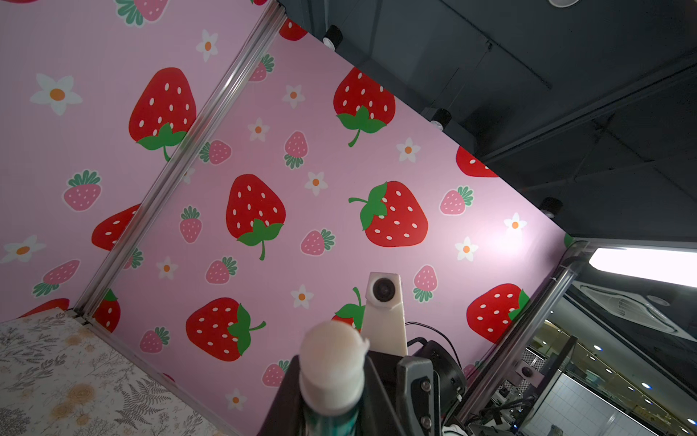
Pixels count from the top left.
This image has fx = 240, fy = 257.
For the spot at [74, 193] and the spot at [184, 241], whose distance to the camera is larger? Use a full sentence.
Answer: Comparing the spot at [74, 193] with the spot at [184, 241], the object at greater depth is the spot at [184, 241].
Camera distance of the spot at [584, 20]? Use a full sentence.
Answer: The picture puts the spot at [584, 20] at a depth of 178.9 cm.
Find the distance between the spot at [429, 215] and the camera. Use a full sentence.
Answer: The camera is separated from the spot at [429, 215] by 64.9 cm.
